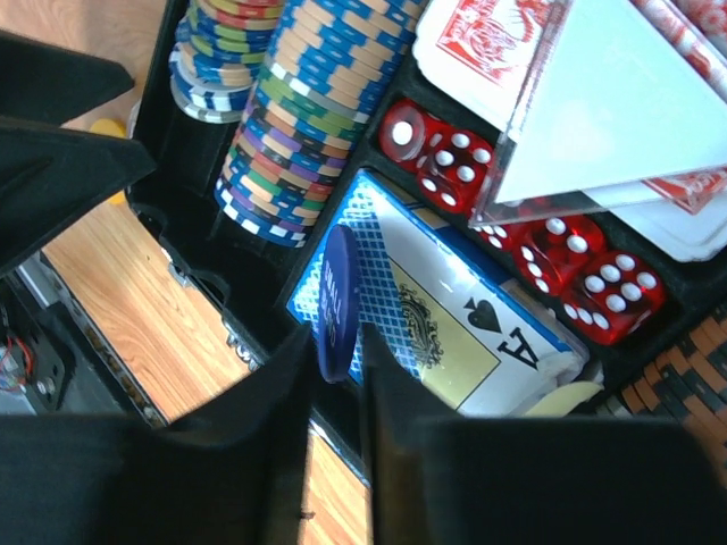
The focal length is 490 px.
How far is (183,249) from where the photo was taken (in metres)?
0.200

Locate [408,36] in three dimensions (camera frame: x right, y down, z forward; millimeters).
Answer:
(13, -66, 136)

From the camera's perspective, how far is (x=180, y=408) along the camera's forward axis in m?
0.302

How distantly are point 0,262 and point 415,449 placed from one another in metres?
0.198

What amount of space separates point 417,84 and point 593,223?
0.207 ft

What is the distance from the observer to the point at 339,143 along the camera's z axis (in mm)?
152

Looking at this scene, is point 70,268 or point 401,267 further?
point 70,268

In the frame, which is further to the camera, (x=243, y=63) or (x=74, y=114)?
(x=74, y=114)

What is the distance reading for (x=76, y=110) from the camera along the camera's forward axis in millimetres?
252

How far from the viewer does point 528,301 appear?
0.137 m

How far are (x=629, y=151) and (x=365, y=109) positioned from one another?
0.244 ft

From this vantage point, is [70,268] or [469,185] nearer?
[469,185]

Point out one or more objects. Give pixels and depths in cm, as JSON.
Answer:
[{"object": "blue-backed deck", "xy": [451, 317], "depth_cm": 14.7}, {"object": "red-backed card deck", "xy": [464, 41], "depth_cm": 12.8}]

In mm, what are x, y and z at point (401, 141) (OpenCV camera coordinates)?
(11, -39, 147)

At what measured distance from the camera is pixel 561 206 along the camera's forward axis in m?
0.116

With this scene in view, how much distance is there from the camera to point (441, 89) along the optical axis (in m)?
0.136

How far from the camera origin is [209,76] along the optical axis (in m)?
0.168

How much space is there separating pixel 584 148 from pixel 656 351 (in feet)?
0.180
